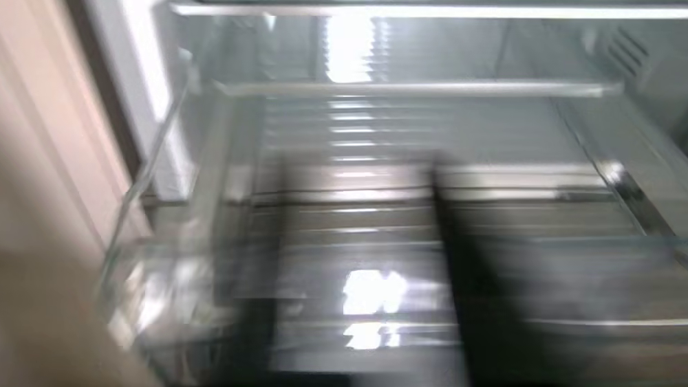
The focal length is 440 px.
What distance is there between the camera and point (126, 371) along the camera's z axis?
87.0 cm

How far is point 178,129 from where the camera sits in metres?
0.450

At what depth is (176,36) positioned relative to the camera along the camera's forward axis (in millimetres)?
397

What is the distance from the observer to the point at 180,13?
1.264ft

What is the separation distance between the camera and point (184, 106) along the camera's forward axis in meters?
0.442
